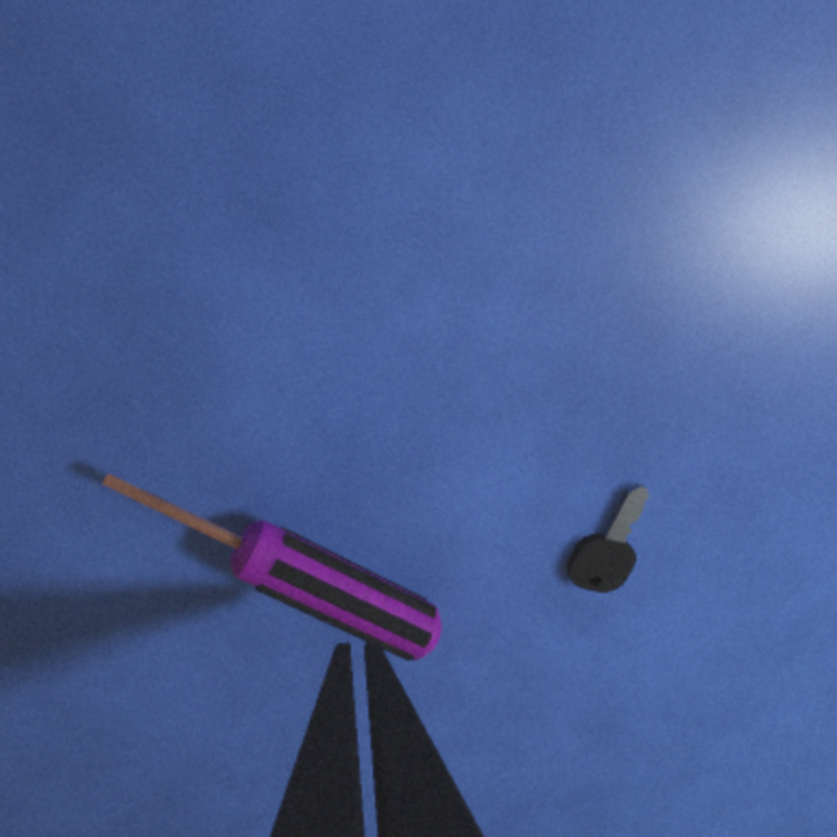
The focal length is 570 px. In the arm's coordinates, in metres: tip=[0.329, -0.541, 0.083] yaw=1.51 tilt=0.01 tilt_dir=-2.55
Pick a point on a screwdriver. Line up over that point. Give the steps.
Screwdriver: at (317, 580)
Spot straight below the gripper: (354, 613)
Error right in the picture ≈ -0.011 m
Error up in the picture ≈ 0.011 m
Picture right, in the arm's axes = (cos(yaw), sin(yaw)) = (cos(1.51), sin(1.51)) = (0.061, 0.998)
Picture up, in the arm's axes = (-sin(yaw), cos(yaw)) = (-0.998, 0.061)
Move = error right × picture right + error up × picture up = -0.011 × (0.061, 0.998) + 0.011 × (-0.998, 0.061) = (-0.012, -0.010) m
New position = tip + move = (0.329, -0.541) + (-0.012, -0.010) = (0.317, -0.551) m
Length of the move = √((-0.012)² + (-0.010)²) = 0.016 m
Already lined up (within 0.02 m)? 0.016 < 0.02, so yes
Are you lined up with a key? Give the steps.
Key: at (609, 548)
Spot straight below the gripper: (354, 613)
Error right in the picture ≈ 0.083 m
Error up in the picture ≈ 0.012 m
Picture right, in the arm's axes = (cos(yaw), sin(yaw)) = (cos(1.51), sin(1.51)) = (0.061, 0.998)
Picture up, in the arm's axes = (-sin(yaw), cos(yaw)) = (-0.998, 0.061)
Move = error right × picture right + error up × picture up = 0.083 × (0.061, 0.998) + 0.012 × (-0.998, 0.061) = (-0.007, 0.084) m
New position = tip + move = (0.329, -0.541) + (-0.007, 0.084) = (0.322, -0.457) m
Length of the move = √((-0.007)² + 0.084²) = 0.084 m
Lined up (within 0.02 m)? 0.084 ≥ 0.02, so no
